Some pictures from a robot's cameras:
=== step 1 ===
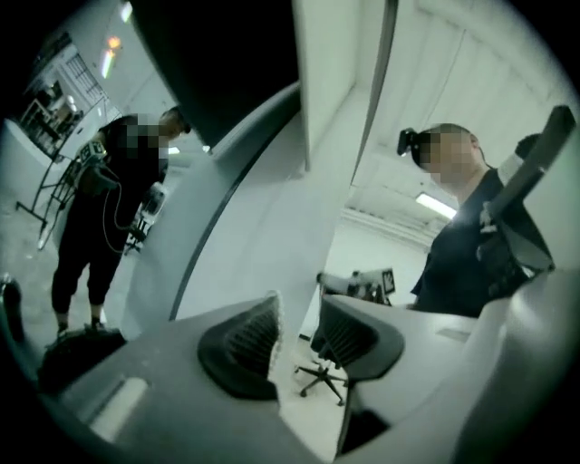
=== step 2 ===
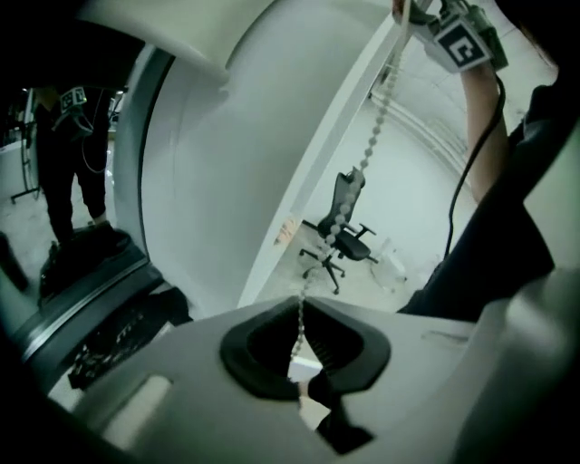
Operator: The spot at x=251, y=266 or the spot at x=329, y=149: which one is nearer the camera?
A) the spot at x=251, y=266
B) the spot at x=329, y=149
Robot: A
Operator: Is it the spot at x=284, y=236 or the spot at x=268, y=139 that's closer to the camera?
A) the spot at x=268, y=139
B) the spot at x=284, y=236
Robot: A
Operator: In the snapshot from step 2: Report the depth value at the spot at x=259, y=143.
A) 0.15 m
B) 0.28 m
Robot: A
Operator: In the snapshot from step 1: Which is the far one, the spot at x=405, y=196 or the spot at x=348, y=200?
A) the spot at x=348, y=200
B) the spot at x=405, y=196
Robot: A
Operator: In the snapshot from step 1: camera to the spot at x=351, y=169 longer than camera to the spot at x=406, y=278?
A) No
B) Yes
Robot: A
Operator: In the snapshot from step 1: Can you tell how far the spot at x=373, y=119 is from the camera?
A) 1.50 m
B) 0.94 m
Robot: B
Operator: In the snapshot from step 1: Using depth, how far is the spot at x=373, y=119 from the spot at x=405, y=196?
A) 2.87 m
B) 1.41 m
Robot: B
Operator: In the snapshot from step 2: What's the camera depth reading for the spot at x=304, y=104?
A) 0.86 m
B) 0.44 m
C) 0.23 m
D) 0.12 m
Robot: D
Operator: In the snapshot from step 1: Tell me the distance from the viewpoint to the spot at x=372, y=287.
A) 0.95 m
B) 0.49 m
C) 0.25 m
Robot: C
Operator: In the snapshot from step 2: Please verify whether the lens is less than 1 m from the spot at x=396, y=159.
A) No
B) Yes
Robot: A
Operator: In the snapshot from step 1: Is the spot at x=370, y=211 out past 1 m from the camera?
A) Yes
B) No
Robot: A
